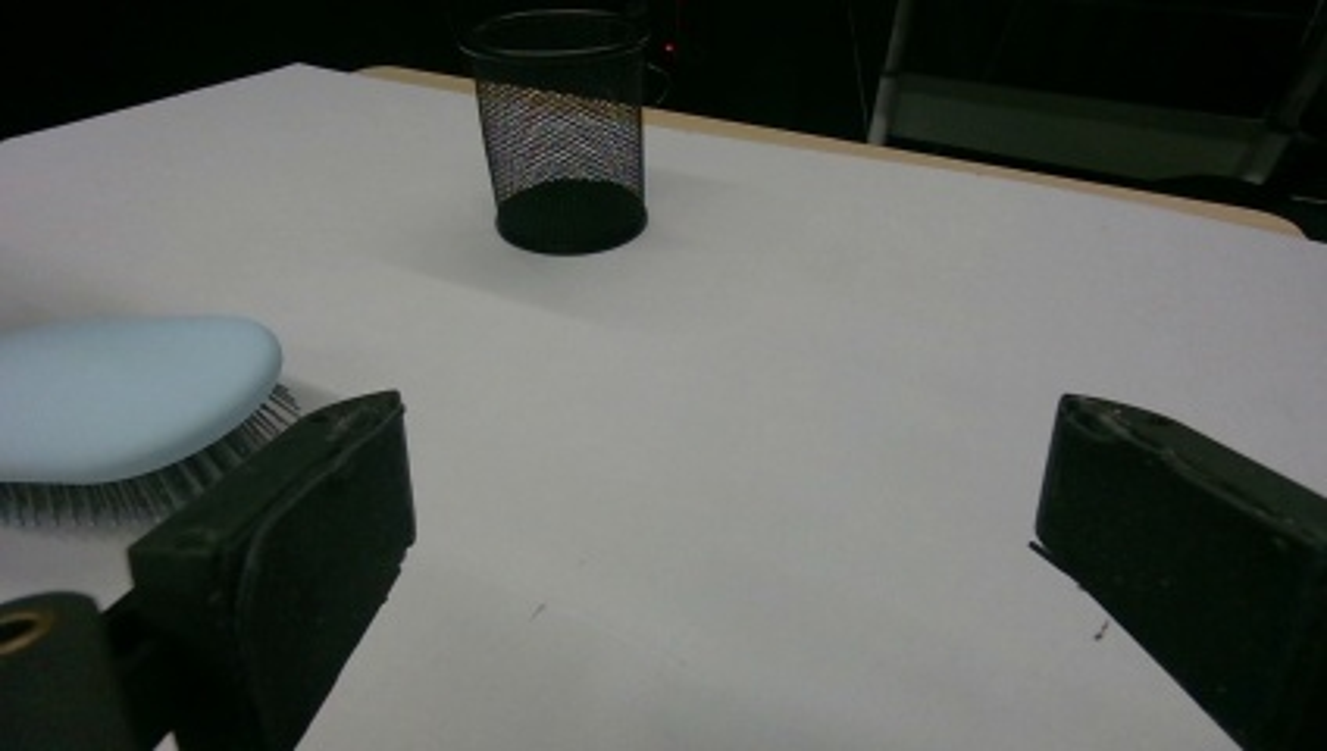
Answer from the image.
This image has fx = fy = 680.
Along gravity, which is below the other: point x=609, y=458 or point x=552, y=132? It's point x=609, y=458.
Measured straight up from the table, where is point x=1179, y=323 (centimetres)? Its height is 0.0 centimeters.
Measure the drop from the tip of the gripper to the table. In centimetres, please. The tips are 9.4 centimeters up.
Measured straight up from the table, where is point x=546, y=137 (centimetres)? It's 6.0 centimeters up.
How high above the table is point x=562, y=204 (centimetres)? It's 2.7 centimeters up.
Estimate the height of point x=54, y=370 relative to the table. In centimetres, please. It's 4.1 centimeters up.
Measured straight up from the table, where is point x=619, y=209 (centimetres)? It's 1.9 centimeters up.
